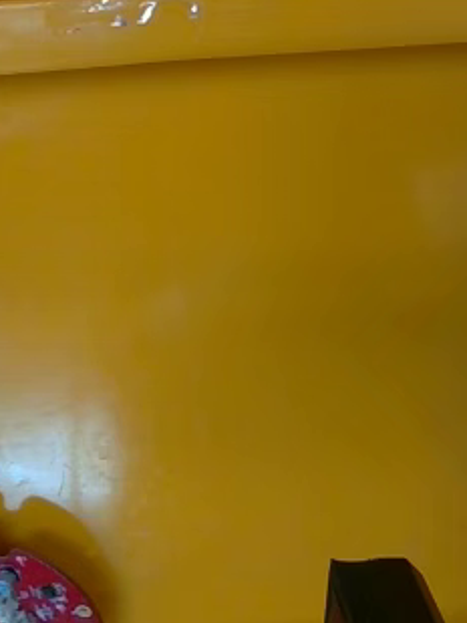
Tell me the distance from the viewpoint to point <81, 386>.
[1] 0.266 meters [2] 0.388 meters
[1]
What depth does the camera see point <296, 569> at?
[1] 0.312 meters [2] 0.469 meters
[1]
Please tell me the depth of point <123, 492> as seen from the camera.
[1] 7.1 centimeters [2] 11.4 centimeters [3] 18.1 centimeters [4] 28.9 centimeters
[4]
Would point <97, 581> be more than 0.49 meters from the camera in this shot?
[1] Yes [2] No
[2]
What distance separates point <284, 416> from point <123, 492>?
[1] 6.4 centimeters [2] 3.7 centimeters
[1]
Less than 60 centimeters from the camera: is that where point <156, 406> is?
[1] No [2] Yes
[2]
